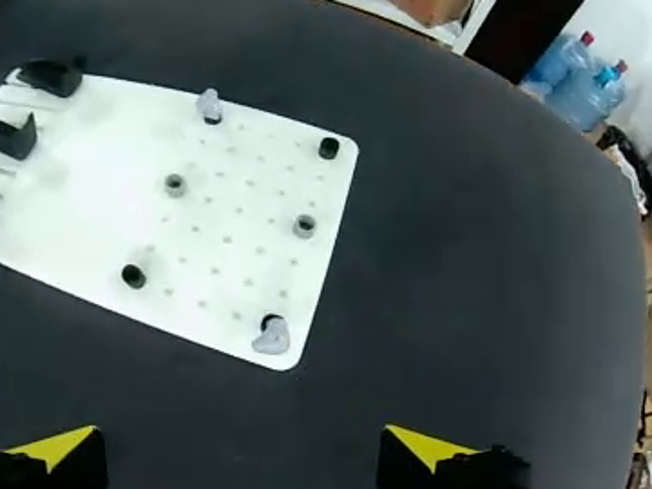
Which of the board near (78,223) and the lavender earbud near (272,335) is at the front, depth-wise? the lavender earbud
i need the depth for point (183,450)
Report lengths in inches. 6.7 in
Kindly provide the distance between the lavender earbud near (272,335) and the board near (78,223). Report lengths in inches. 5.4 in
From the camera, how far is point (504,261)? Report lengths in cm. 26.5 cm
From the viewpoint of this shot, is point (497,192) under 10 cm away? no
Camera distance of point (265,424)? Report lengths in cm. 18.7 cm
